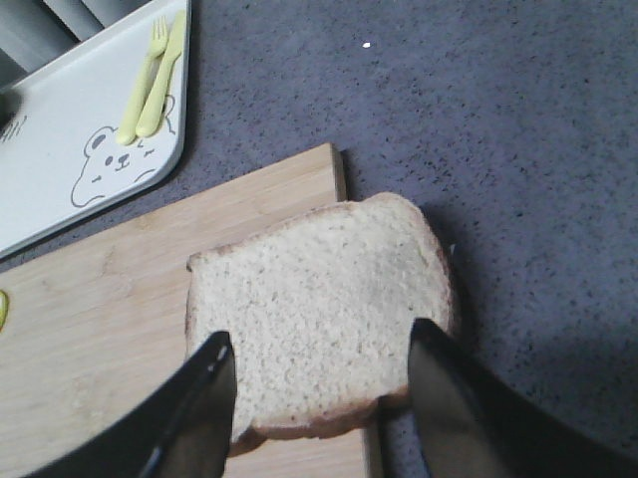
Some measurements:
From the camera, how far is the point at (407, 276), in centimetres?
about 21.3cm
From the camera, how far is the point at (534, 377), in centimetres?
about 20.1cm
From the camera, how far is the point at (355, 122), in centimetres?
about 32.0cm
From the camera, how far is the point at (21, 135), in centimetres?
about 53.4cm
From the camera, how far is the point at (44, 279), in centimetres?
about 35.9cm
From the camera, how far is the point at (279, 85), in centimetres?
about 37.7cm
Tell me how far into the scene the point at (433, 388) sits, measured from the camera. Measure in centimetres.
about 9.3cm
